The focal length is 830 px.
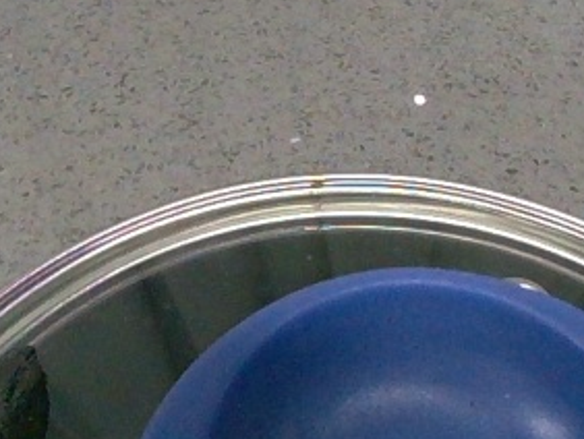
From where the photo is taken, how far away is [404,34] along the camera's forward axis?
33.5 centimetres

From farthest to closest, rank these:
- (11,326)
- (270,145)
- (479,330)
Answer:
(270,145)
(11,326)
(479,330)

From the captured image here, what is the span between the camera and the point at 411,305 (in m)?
0.084

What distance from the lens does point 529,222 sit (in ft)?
0.499

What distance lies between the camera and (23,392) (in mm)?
92

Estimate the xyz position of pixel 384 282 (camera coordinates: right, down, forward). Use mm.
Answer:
(9, 6, 84)

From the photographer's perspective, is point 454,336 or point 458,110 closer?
point 454,336

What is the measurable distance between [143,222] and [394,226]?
45 millimetres

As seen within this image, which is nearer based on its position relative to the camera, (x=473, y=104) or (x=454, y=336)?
(x=454, y=336)

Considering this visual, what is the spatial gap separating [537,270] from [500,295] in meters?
0.068

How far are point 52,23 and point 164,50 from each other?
0.048 meters

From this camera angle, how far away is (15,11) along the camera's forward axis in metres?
0.335

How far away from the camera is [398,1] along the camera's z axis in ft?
1.147

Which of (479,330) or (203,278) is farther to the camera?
(203,278)

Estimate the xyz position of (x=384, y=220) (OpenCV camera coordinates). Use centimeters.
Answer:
(1.7, 0.0, 14.9)

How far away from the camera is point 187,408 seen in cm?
7.7

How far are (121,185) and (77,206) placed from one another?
0.016 metres

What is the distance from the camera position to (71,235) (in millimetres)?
262

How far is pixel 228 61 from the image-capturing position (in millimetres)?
319

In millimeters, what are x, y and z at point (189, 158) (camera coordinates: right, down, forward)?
(-35, -21, 285)

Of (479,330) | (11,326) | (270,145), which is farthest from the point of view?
(270,145)
